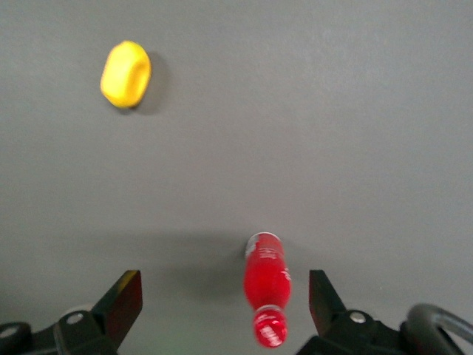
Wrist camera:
the coke bottle @ [266, 291] camera range (centimeters)	26
TCP lateral offset to the coke bottle @ [266, 291] (centimeters; positive means right)	+3
